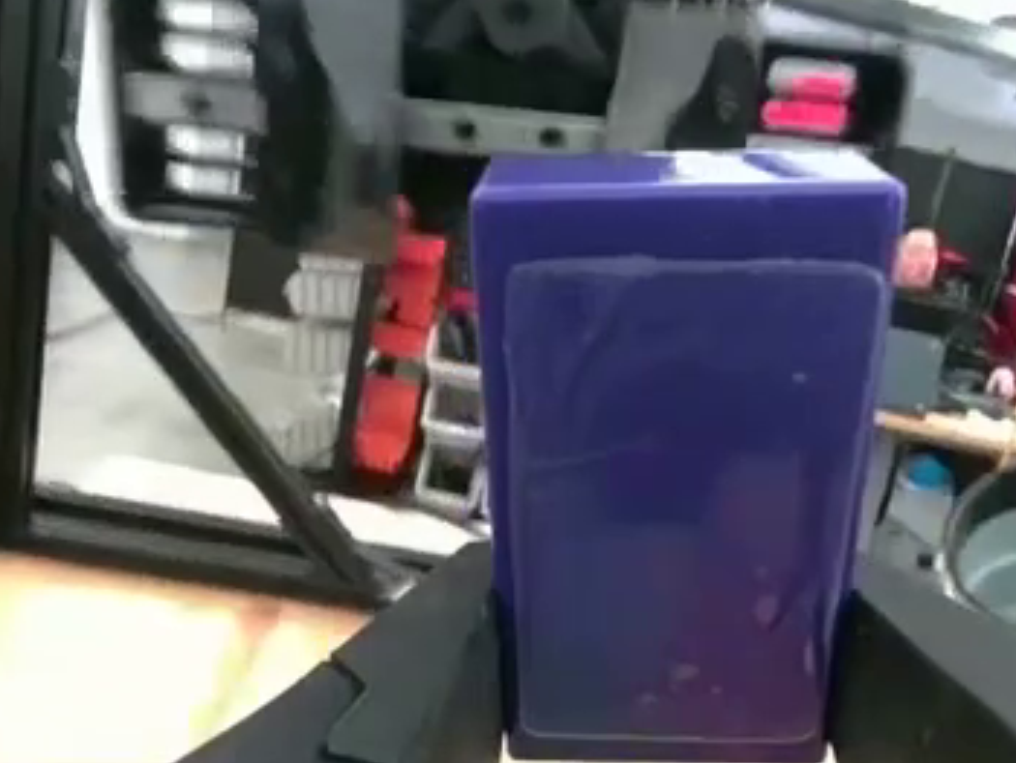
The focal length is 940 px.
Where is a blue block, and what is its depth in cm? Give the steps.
Pixel: (680, 268)
Edges: (489, 456), (863, 456)
Size in the image = 863 − 489 = 374 px
Real size ≈ 3.3 cm
Distance = focal length × real size ÷ size in the image = 940 × 3.3 ÷ 374 = 8.3 cm
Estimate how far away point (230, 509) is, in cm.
64.8
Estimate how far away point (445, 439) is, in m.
2.26
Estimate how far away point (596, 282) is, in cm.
7.7
